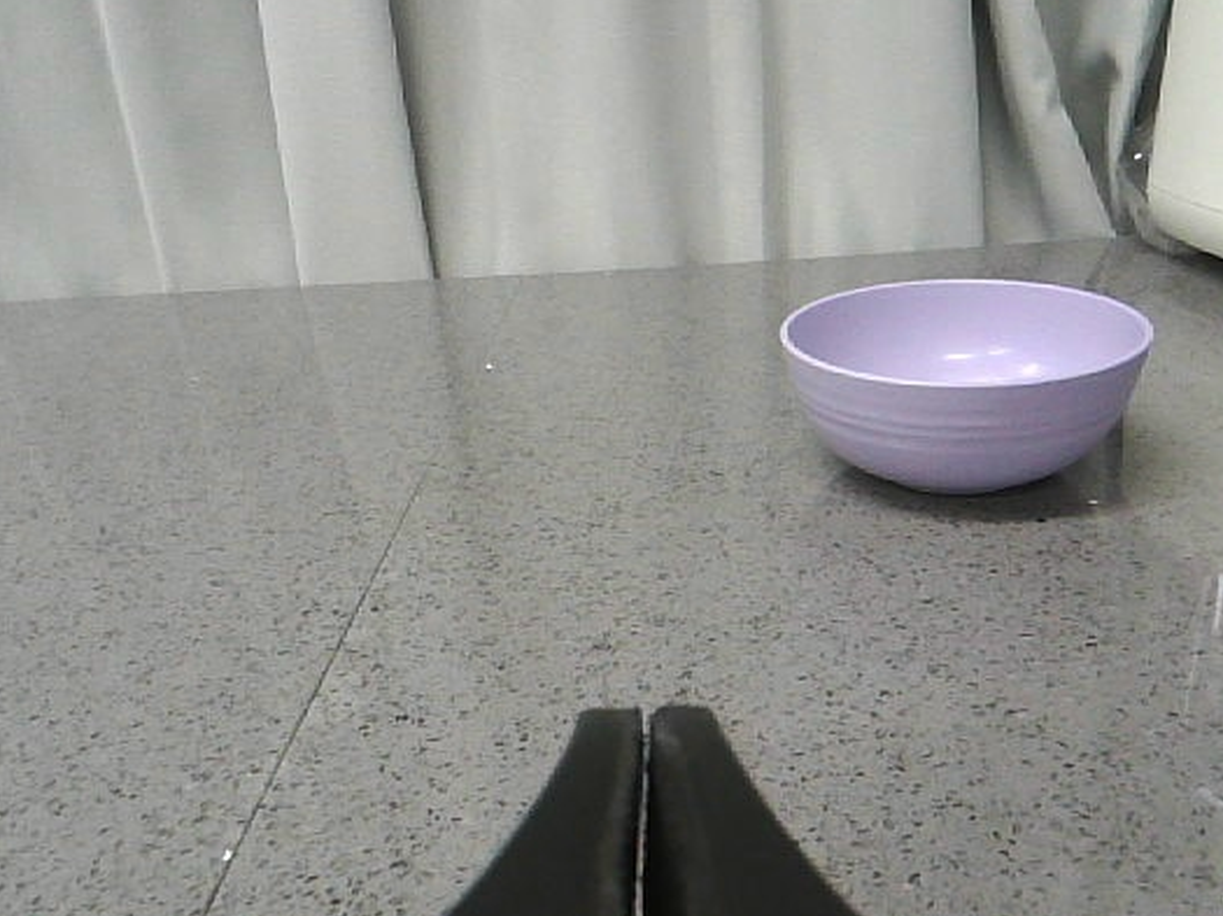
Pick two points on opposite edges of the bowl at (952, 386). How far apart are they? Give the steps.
Physical size ≈ 11.7 cm
Edges: (795, 386), (1133, 386)
Size in pixels = 1133 - 795 = 338 px
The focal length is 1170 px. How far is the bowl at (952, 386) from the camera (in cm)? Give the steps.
Distance from the camera = focal length * physical size / size in pixels = 1170 * 11.7 / 338 = 40.5 cm
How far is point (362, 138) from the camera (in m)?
0.782
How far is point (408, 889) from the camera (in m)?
0.274
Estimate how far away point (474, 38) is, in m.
0.775
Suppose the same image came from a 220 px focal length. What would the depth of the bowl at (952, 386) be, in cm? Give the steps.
Distance from the camera = focal length * physical size / size in pixels = 220 * 11.7 / 338 = 7.6 cm
